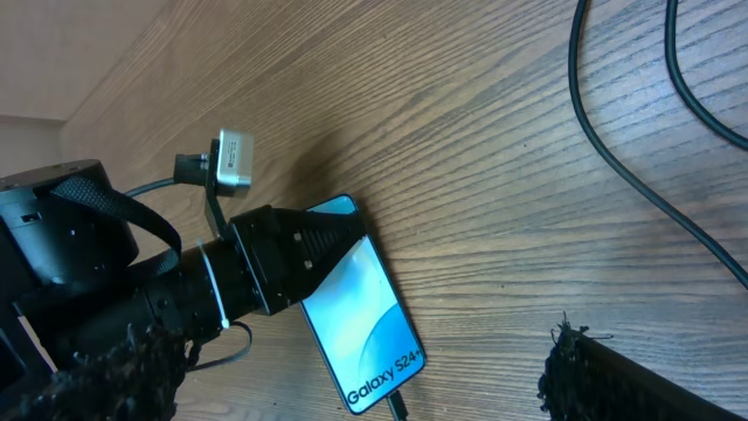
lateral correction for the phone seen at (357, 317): left
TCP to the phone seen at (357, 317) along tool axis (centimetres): 16.9
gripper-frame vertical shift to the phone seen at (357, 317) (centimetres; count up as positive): -13.5
